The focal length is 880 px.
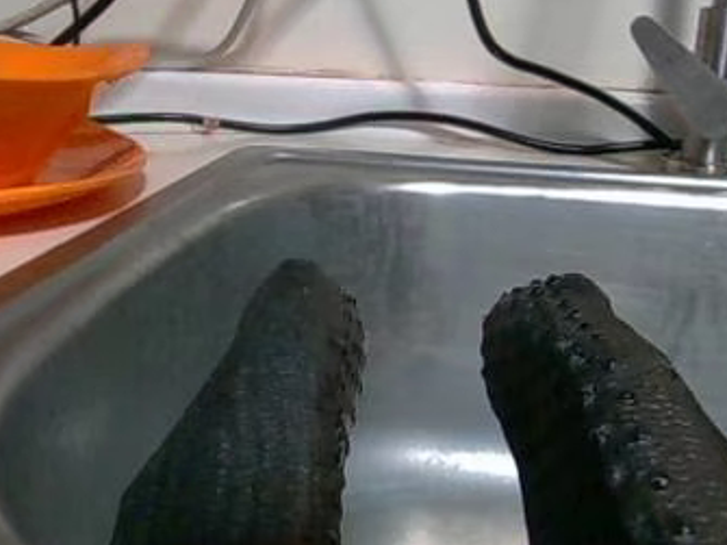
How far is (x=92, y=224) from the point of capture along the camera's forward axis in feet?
1.215

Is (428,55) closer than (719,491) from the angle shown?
No

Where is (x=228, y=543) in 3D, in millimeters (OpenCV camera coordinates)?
(-10, 19, 63)

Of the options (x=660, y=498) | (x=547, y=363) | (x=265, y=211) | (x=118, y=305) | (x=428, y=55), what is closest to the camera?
(x=660, y=498)

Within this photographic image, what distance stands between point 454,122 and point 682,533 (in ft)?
1.615

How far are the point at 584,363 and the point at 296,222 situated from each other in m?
0.366

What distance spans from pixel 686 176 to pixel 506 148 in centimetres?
11.6

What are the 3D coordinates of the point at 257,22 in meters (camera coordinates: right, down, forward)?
(-0.071, -0.164, 0.566)

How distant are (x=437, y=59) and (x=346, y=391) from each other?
0.493 m

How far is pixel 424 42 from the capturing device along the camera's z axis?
55.4 cm

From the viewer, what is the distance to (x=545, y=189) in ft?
1.510

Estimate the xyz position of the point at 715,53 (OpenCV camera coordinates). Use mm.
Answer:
(187, -117, 457)

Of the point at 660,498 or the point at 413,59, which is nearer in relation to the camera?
the point at 660,498

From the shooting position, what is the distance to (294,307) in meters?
0.094

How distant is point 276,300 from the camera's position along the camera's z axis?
3.80 inches

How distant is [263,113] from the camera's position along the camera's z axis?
1.856 ft

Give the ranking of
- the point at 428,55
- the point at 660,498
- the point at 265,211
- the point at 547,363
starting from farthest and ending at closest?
1. the point at 428,55
2. the point at 265,211
3. the point at 547,363
4. the point at 660,498

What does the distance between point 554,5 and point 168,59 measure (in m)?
0.257

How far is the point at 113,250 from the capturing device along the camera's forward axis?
332 mm

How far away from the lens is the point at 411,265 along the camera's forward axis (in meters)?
0.469

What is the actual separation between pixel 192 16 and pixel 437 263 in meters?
0.247

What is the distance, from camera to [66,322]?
277 millimetres

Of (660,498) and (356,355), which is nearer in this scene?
(660,498)
